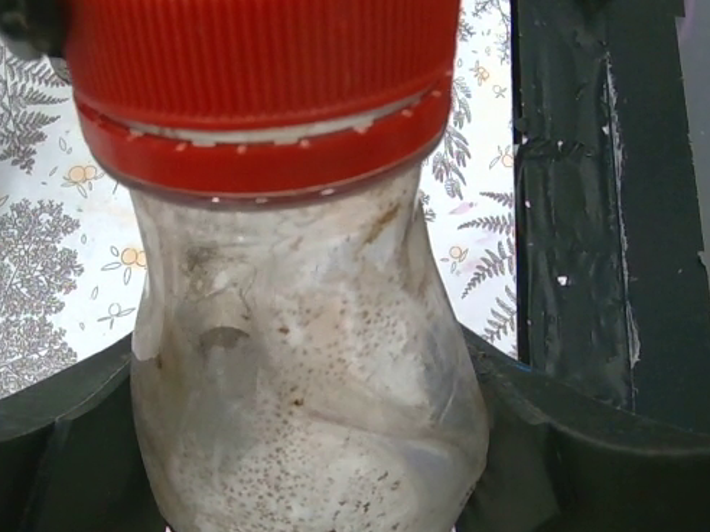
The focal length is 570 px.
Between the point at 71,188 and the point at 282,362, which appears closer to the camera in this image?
the point at 282,362

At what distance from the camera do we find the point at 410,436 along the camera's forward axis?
3.29 inches

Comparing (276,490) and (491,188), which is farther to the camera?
(491,188)

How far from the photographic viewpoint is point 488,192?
1.191 feet

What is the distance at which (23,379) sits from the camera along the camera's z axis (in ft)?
0.964

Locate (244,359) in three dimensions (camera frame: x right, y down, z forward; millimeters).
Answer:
(-15, 12, 74)

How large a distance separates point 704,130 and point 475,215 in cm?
18.2

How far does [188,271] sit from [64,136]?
0.312 metres

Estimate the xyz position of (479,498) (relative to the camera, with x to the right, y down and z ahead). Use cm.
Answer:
(2.2, 4.1, 10.1)

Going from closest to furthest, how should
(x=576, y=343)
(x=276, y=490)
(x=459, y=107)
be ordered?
(x=276, y=490), (x=576, y=343), (x=459, y=107)

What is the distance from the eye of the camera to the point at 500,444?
9.2 cm

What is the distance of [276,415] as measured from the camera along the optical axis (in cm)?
7.6

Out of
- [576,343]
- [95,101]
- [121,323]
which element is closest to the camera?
[95,101]

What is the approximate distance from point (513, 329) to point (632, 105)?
7.27 inches

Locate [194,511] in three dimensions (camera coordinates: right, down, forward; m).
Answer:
(-0.025, 0.038, 0.086)

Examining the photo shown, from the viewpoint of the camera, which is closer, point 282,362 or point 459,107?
point 282,362

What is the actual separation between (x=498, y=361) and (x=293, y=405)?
0.047 metres

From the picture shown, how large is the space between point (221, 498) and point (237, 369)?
0.071ft

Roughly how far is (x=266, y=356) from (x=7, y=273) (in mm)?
296

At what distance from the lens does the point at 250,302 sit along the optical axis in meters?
0.070

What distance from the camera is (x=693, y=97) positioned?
1.335 feet

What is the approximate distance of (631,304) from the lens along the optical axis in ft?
1.183

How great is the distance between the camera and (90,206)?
321mm
